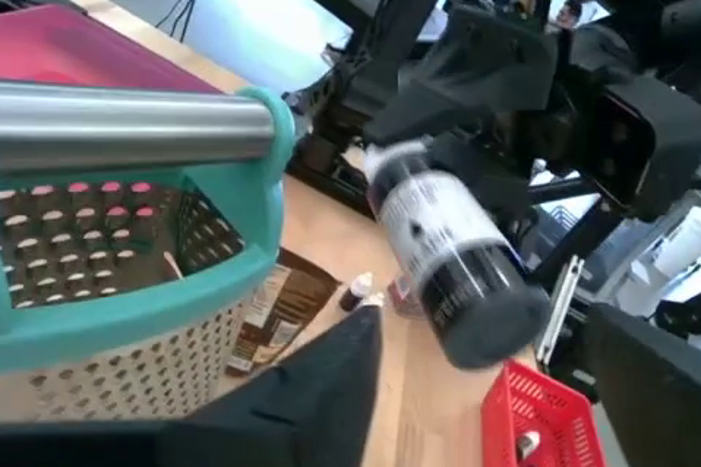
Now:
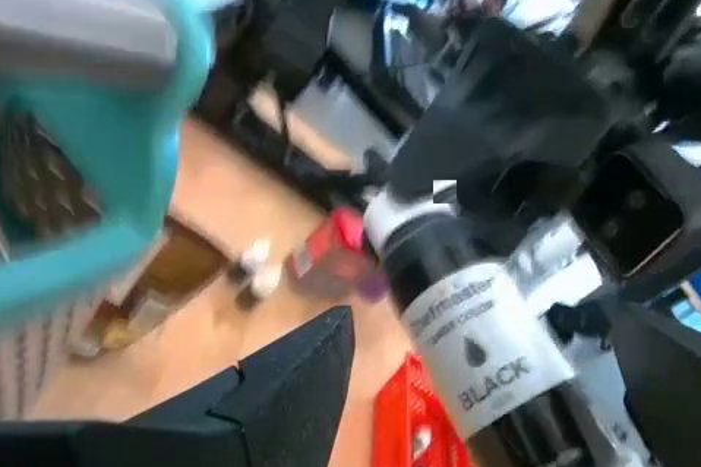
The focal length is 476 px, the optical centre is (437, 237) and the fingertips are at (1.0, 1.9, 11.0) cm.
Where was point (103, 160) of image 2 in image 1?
[236, 212]
